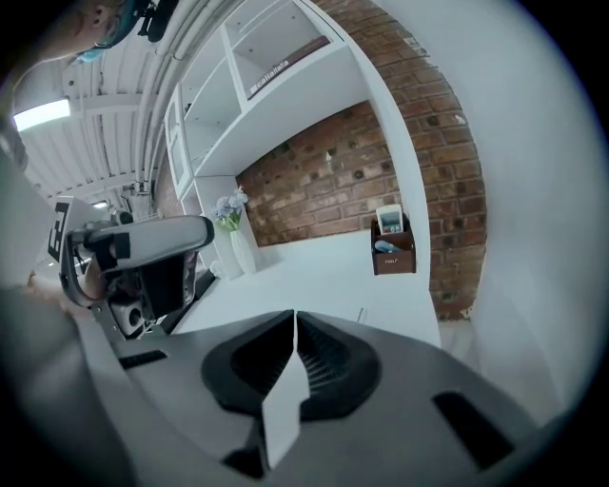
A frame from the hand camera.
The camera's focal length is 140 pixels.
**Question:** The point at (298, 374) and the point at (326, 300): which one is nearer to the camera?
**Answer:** the point at (298, 374)

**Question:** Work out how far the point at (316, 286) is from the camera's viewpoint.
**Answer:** 38.7 cm

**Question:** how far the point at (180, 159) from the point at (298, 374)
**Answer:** 93.3 cm

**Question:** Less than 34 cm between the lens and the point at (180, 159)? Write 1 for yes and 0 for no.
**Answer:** 0

